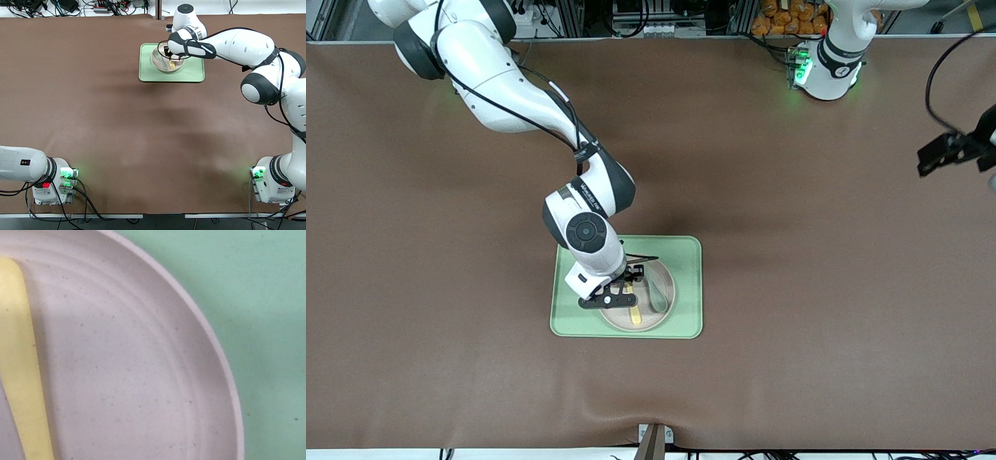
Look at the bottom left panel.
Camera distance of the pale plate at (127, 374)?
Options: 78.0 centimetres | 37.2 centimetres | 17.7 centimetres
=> 17.7 centimetres
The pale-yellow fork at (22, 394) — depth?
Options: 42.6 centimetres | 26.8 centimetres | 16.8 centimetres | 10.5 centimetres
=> 16.8 centimetres
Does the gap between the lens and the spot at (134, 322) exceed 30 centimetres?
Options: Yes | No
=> No
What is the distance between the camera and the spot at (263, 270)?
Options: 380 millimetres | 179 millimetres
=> 179 millimetres
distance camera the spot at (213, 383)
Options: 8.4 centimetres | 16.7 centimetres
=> 16.7 centimetres
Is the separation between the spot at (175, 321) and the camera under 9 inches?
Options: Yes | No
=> Yes
